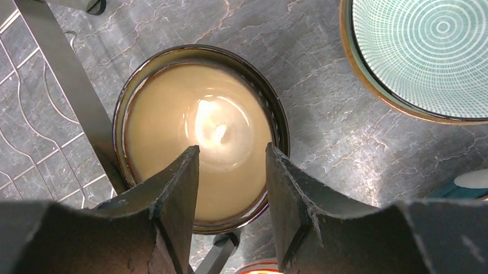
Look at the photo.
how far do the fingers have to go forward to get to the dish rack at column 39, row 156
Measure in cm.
around 8.9 cm

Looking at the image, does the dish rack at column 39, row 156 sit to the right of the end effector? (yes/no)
no

